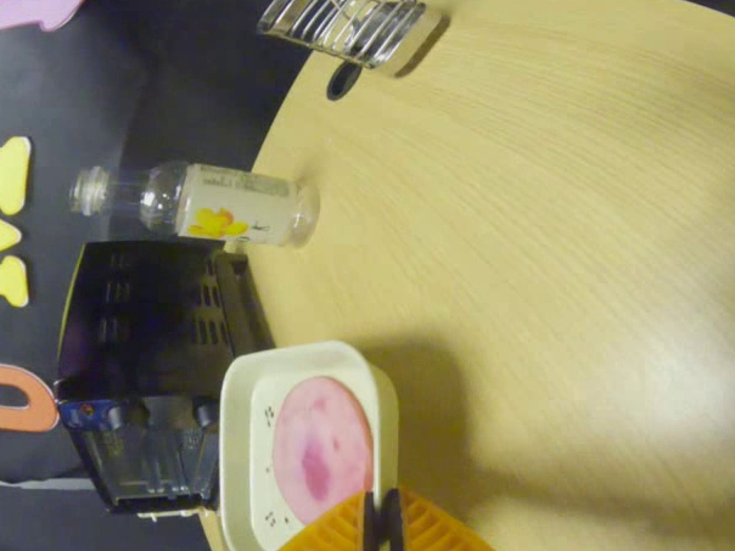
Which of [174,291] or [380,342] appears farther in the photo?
[174,291]

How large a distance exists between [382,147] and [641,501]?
0.252 metres

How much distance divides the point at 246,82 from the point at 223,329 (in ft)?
1.290

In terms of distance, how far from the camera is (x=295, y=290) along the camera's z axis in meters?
0.320

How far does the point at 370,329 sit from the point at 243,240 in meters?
0.128

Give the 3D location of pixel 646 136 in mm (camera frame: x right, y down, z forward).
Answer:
(101, -65, 109)

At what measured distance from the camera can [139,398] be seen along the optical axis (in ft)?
0.764

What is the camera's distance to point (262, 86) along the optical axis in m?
0.477

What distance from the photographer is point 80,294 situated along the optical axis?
283 mm

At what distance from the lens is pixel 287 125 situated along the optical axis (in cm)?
39.6

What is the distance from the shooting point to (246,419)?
0.731 feet

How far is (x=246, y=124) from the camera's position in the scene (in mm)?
508

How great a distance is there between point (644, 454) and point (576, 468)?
0.096ft

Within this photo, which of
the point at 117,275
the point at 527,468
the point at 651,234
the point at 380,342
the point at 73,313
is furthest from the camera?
the point at 117,275

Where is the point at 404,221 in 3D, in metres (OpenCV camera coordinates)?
(0.020, -0.034, 0.216)

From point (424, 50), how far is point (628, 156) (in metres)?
0.169

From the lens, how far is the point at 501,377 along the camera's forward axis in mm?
151

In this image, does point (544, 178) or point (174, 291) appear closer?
point (544, 178)

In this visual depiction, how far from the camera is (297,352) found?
0.581 ft

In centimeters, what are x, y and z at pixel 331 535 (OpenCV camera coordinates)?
(-1.1, 8.7, 9.2)

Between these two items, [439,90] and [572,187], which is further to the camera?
[439,90]

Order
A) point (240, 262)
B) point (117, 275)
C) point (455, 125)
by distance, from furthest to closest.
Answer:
point (240, 262) → point (117, 275) → point (455, 125)

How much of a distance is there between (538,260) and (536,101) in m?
0.086
